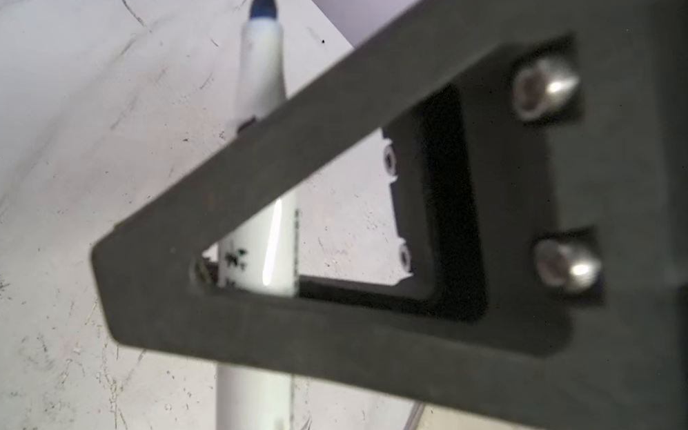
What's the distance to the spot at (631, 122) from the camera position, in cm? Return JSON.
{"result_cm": 6.0}
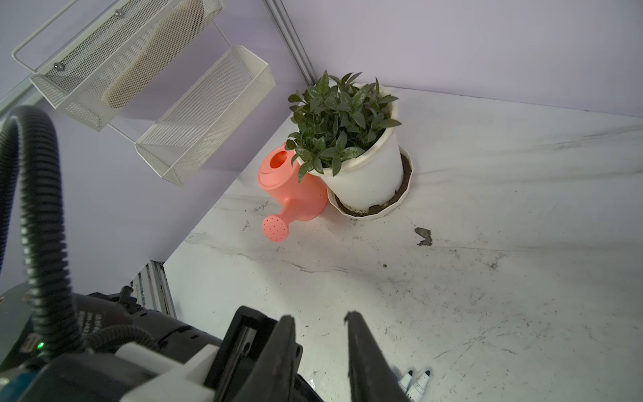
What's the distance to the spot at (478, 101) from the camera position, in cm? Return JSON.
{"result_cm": 41.7}
